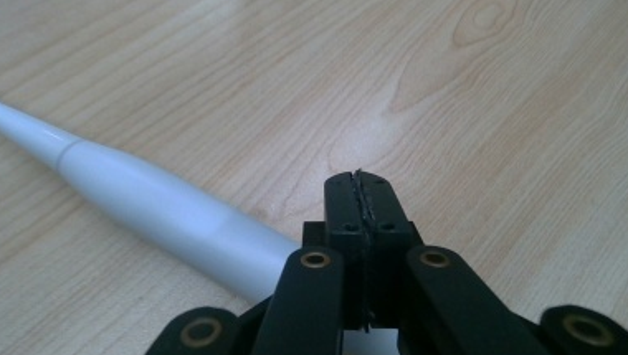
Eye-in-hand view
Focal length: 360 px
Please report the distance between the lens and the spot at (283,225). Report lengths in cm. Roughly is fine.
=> It's 14cm away.
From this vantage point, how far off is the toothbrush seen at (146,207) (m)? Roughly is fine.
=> Looks like 0.12m.
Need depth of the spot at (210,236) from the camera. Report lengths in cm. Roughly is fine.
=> Looks like 12cm.
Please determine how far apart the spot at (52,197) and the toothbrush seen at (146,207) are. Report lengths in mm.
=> roughly 46mm
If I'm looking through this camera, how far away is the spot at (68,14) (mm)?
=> The camera is 168mm from the spot at (68,14).
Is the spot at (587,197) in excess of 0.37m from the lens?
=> No.
